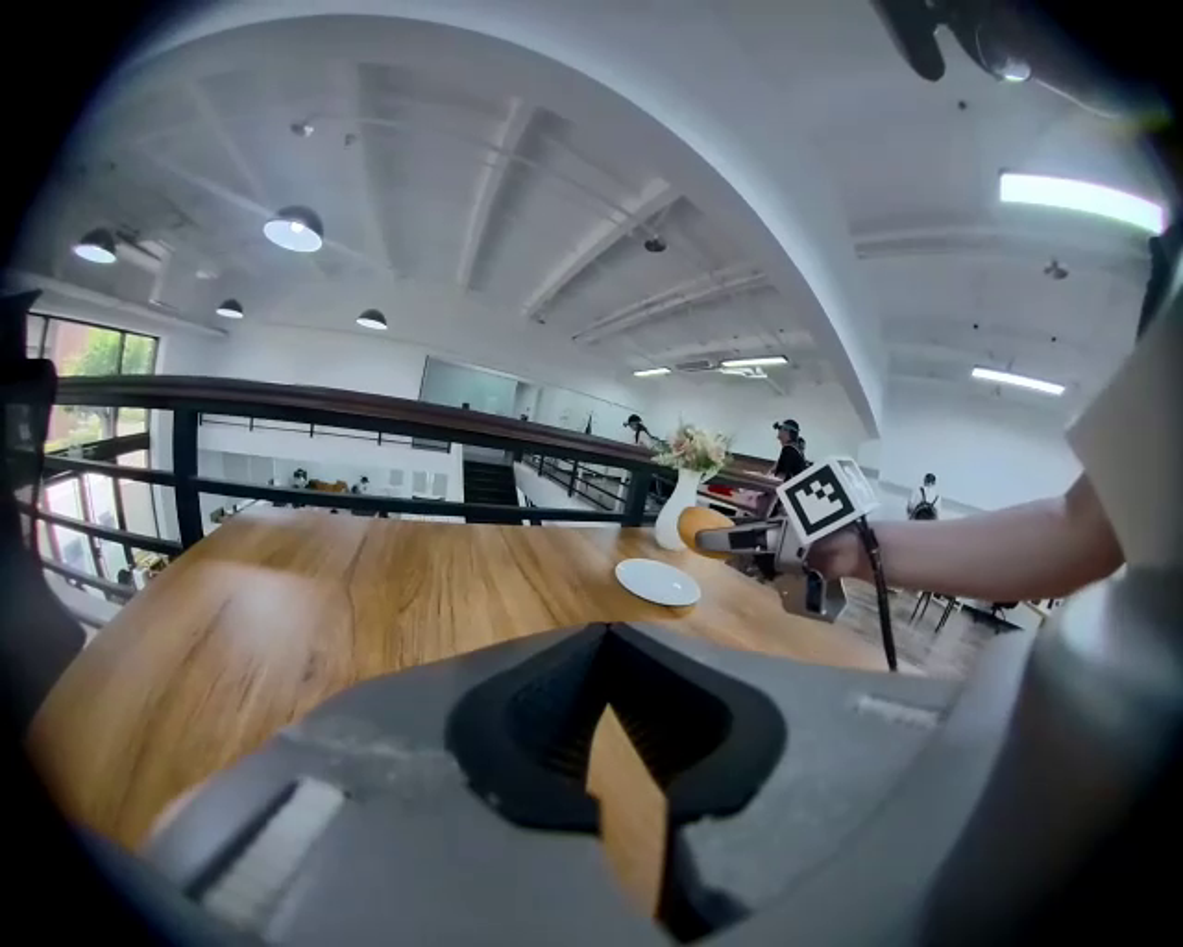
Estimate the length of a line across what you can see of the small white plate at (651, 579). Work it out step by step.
Actual size ≈ 15.6 cm
Edge pixels: (615, 568), (700, 596)
Apparent size = √((700 − 615)² + (596 − 568)²) = 89 px
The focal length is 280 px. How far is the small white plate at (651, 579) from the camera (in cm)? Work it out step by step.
Depth = focal length × actual size / apparent size = 280 × 15.6 / 89 = 49.1 cm
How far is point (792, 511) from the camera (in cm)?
24.4
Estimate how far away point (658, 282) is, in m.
3.397
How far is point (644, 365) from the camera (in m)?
5.564
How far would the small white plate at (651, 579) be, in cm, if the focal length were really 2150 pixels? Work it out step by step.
Depth = focal length × actual size / apparent size = 2150 × 15.6 / 89 = 376.9 cm
